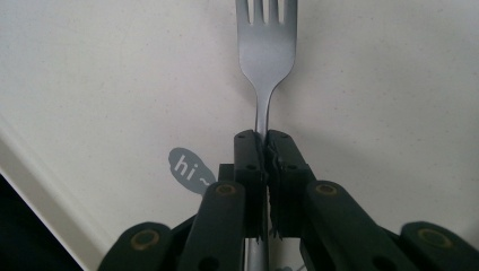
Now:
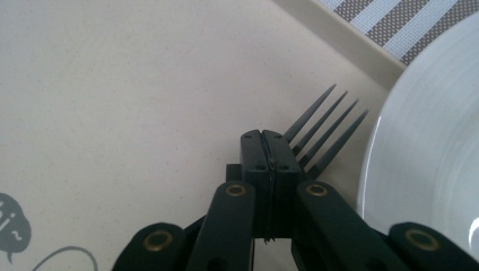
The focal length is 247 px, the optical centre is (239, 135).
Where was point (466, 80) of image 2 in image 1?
out of view
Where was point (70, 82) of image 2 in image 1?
[208, 32]
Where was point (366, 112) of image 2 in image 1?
out of view
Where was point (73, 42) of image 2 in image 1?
out of view
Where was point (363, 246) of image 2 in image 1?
on the gripper
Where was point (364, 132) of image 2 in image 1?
out of view
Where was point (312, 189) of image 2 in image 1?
on the gripper
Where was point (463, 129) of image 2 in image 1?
out of view
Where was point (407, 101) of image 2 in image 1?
out of view
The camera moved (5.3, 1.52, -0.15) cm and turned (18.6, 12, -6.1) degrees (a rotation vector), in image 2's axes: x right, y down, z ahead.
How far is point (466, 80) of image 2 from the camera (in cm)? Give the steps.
Match in image 1: out of view, so can't triangulate
Estimated depth: about 9.4 cm
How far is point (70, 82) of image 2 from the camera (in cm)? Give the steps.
Match in image 1: (208, 32)
Lens distortion: small
Without the rotation = (208, 32) rotated by (-18.6, -12, 6.1) degrees = (164, 110)
Shift in x = 164 - 70 = 94 px
Pixels from centre = 164 - 239 = -75 px
Depth = (focal length * move right - pixels from centre * move ahead) / shift = (247 * 5.3 - (-75) * (-0.15)) / 94 = (1309.1 - 11.25) / 94 = 1297.85 / 94 = 13.8 cm
